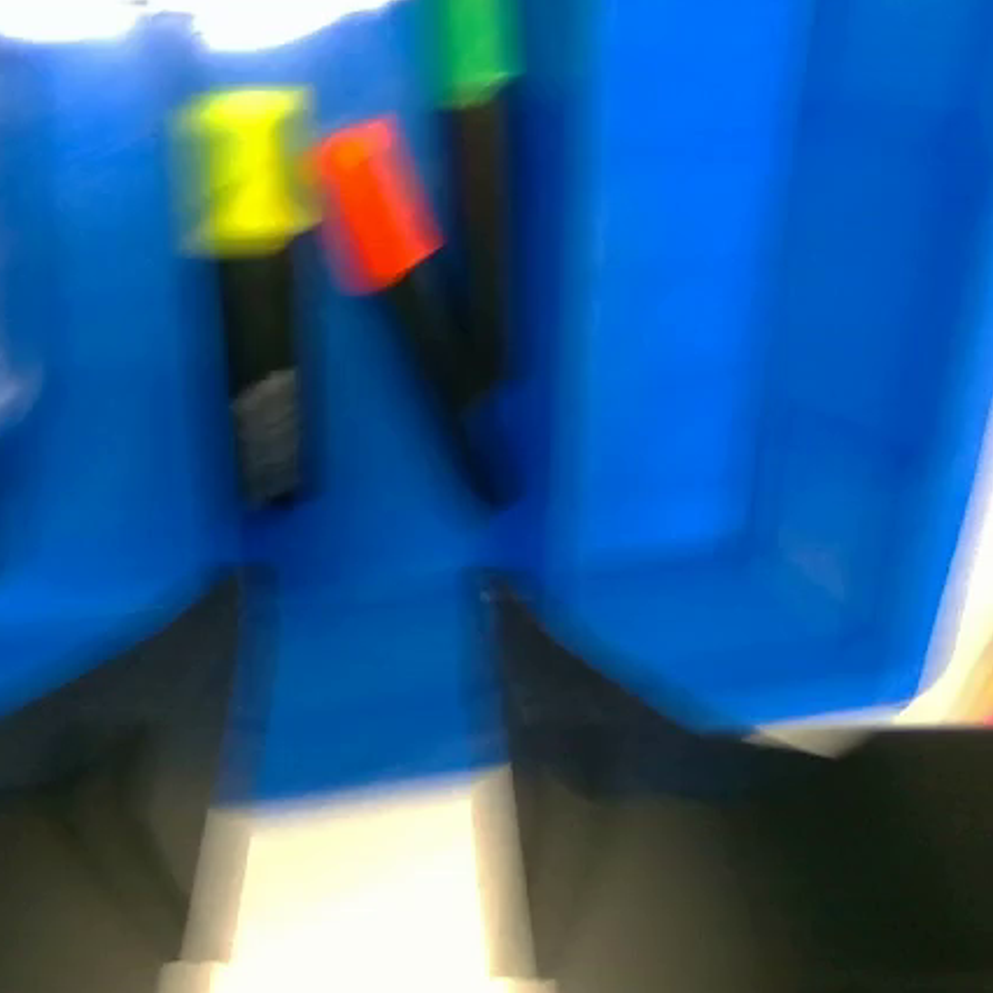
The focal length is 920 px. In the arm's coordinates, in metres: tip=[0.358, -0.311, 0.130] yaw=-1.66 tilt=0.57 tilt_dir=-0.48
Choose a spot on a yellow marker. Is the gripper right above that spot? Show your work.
Yellow marker: pixel (245, 134)
Where the gripper would land: (291, 417)
Offset right in the picture ≈ -0.007 m
Offset up in the picture ≈ 0.070 m
Picture right, in the arm's axes = (cos(yaw), sin(yaw)) = (cos(-1.66), sin(-1.66)) = (-0.089, -0.996)
Picture up, in the arm's axes = (-sin(yaw), cos(yaw)) = (0.996, -0.089)
Move = offset right × picture right + offset up × picture up = -0.007 × (-0.089, -0.996) + 0.070 × (0.996, -0.089) = (0.070, 0.001) m
New position = tip + move = (0.358, -0.311) + (0.070, 0.001) = (0.428, -0.310) m
Length of the move = √(0.070² + 0.001²) = 0.070 m
Lined up (within 0.02 m)? 0.070 ≥ 0.02, so no
